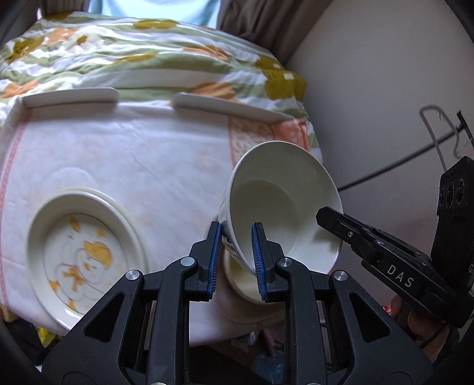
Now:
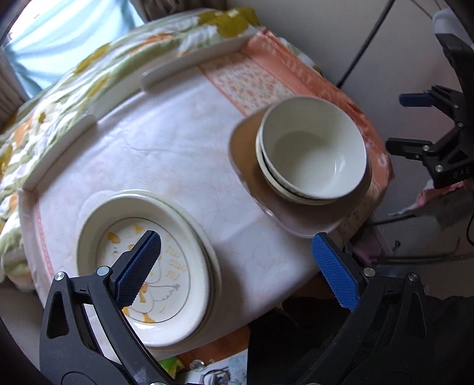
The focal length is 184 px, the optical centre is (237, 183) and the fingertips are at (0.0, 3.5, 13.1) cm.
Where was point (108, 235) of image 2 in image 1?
[71, 219]
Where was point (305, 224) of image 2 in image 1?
[235, 310]
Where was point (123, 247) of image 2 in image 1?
[79, 239]
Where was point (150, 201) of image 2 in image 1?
[120, 219]
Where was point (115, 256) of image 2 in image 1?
[69, 240]
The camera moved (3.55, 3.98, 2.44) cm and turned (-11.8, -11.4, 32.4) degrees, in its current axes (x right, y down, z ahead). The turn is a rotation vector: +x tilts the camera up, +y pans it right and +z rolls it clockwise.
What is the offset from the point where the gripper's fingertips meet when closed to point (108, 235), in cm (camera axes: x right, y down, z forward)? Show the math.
Match in image 1: (71, 219)
Lens distortion: too large to triangulate
Estimated depth: about 18.6 cm
Right of the camera: about -16.5 cm
Down from the camera: about 6.7 cm
Offset = (right, down, depth) - fingertips = (-16.5, 6.7, 18.6) - (0.0, 3.5, 13.1) = (-16.5, 3.2, 5.5) cm
Between the fingers? no
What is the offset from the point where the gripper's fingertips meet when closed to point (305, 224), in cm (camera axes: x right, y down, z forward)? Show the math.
Match in image 1: (235, 310)
Lens distortion: too large to triangulate
Estimated depth: about 15.9 cm
Right of the camera: about 6.3 cm
Down from the camera: about 3.8 cm
Offset = (right, down, depth) - fingertips = (6.3, 3.8, 15.9) - (0.0, 3.5, 13.1) = (6.3, 0.3, 2.8) cm
Between the fingers? no
